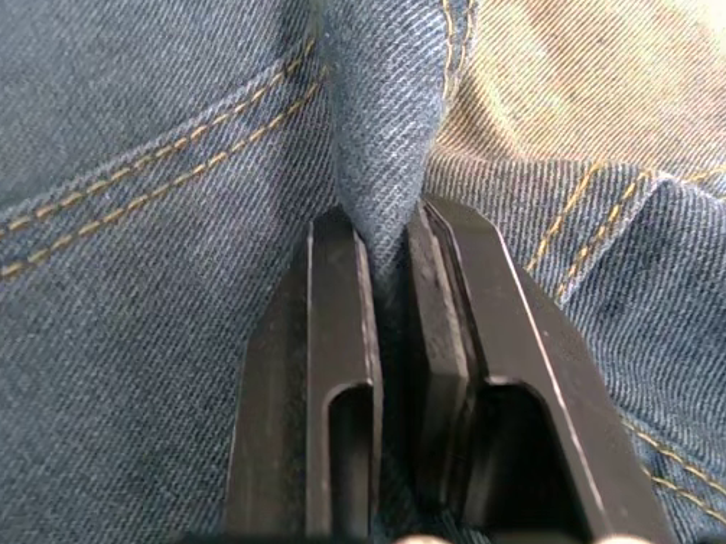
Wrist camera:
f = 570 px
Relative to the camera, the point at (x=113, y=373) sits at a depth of 7.8 cm.
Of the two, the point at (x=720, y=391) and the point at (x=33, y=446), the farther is the point at (x=720, y=391).
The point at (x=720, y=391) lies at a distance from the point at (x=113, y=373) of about 9.4 cm.
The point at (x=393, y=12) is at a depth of 8.0 cm.
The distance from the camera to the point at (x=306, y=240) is 7.5 cm.
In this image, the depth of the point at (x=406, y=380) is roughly 6.9 cm.
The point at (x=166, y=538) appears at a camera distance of 7.6 cm.
